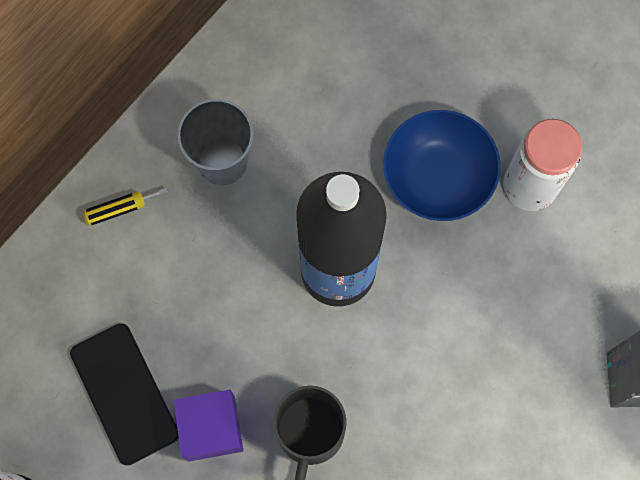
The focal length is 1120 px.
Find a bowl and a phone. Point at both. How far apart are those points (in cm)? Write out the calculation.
Bowl: pixel (441, 165), depth: about 134.7 cm
Phone: pixel (124, 394), depth: about 127.3 cm
Gap across the image: about 45.3 cm
Depth gap = 134.7 - 127.3 = 7.4 cm
Straight-line distance = sqrt(gap across the image^2 + depth gap^2) = sqrt(45.3^2 + 7.4^2) = 45.9 cm
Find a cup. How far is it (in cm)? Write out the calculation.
Pixel: (216, 140)
Edges: (215, 99), (215, 183)
Span in the image = 183 - 99 = 84 px
Physical span: about 9.9 cm
Distance = focal length * physical span / span in the image = 1120 * 9.9 / 84 = 132.0 cm
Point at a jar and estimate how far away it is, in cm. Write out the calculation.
Pixel: (542, 164)
Edges: (516, 151), (568, 177)
Span in the image = sqrt((568 - 516)^2 + (177 - 151)^2) = 58 px
Physical span: about 6.3 cm
Distance = focal length * physical span / span in the image = 1120 * 6.3 / 58 = 121.7 cm
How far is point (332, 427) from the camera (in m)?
1.267
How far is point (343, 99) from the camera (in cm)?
137.3
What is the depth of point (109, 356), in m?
1.284
